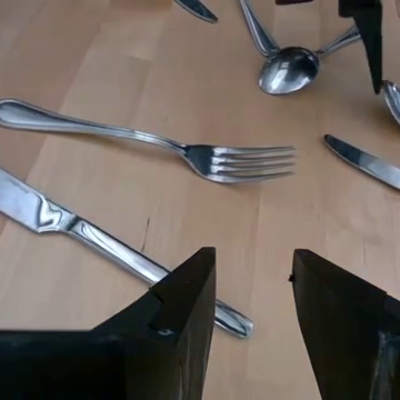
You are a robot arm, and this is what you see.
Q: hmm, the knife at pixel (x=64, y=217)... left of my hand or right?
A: left
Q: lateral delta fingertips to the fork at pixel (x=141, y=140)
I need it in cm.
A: left 5.6 centimetres
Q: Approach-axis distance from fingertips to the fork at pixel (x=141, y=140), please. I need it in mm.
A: approximately 136 millimetres
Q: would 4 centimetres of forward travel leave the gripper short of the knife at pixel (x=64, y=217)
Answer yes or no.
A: yes
